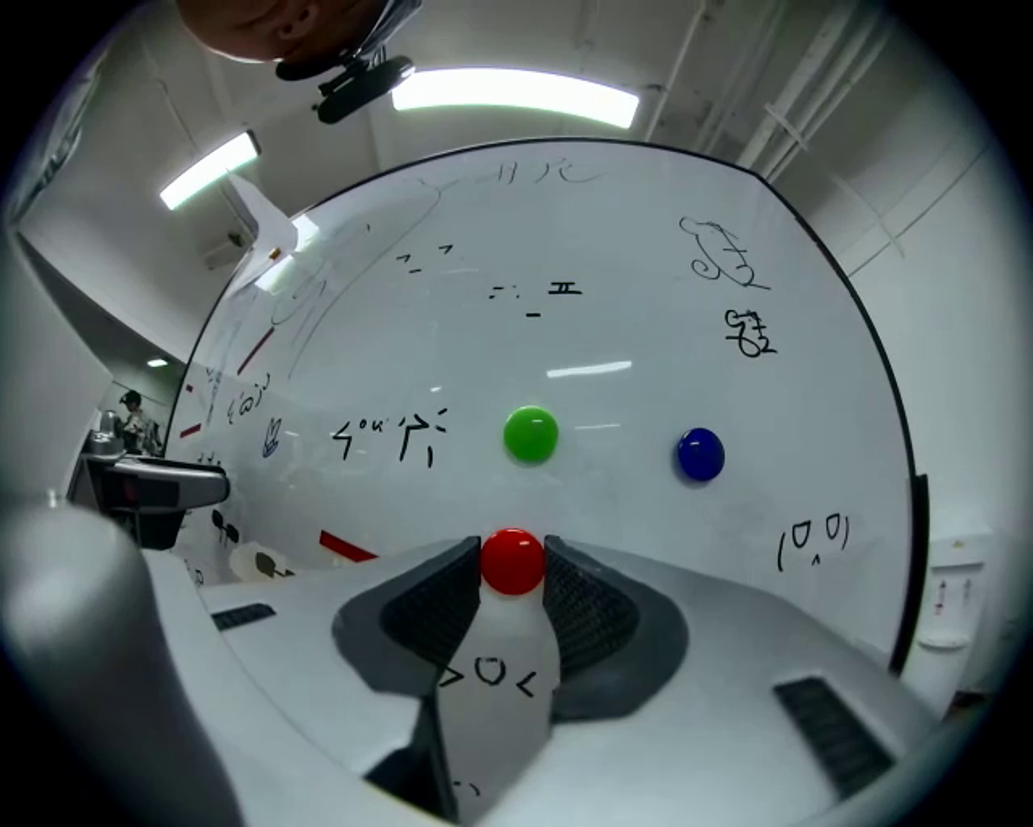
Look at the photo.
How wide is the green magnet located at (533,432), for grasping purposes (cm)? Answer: 2.8 cm
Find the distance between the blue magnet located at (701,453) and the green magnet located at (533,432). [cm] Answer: 9.3 cm
